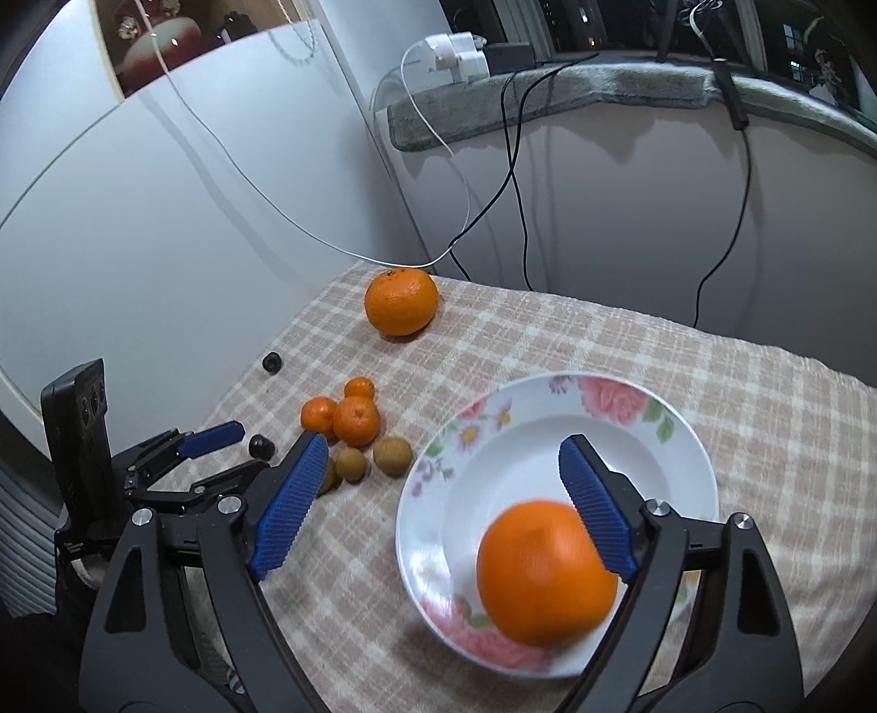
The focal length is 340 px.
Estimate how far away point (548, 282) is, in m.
0.496
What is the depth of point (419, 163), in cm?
46.1
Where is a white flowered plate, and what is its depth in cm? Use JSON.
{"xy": [491, 459], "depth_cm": 20.4}
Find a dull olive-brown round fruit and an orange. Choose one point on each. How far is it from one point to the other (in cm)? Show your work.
Dull olive-brown round fruit: pixel (394, 454), depth ≈ 22.2 cm
Orange: pixel (403, 295), depth ≈ 30.4 cm
Gap across the image ≈ 12.0 cm
Depth gap = 30.4 - 22.2 = 8.2 cm
Distance = √(gap across the image² + depth gap²) = √(12.0² + 8.2²) = 14.5 cm
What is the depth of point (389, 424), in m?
0.269
